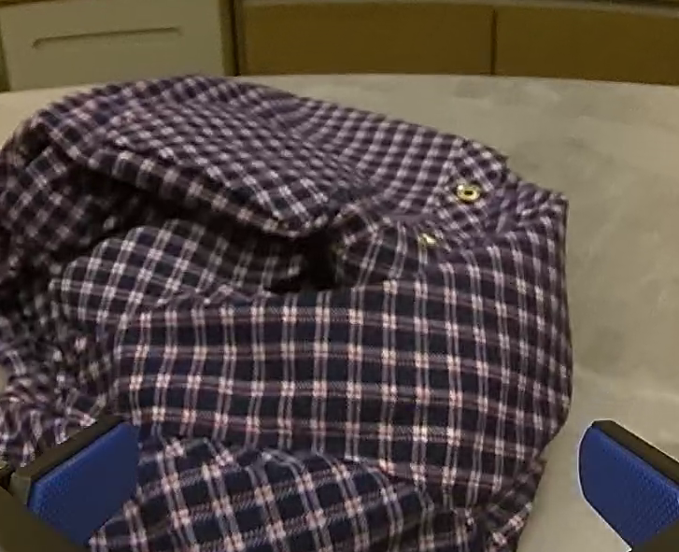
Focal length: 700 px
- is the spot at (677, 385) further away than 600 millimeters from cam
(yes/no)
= no
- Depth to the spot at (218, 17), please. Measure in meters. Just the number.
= 1.538
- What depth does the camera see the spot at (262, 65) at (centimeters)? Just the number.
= 156.6
